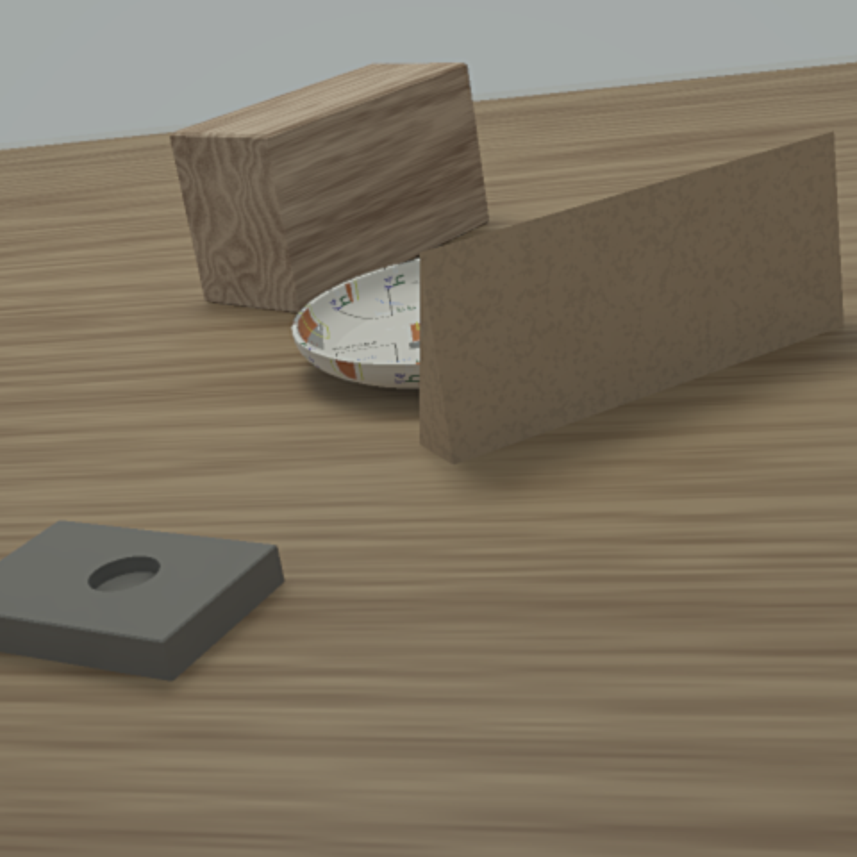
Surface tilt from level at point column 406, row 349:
0 degrees
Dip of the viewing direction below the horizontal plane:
22 degrees
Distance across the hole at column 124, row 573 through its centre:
0.8 inches
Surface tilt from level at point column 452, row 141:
90 degrees
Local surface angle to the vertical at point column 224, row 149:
0 degrees
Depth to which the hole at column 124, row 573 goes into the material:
0.2 inches
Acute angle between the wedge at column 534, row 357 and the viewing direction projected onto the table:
66 degrees
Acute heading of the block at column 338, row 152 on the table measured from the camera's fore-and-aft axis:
43 degrees
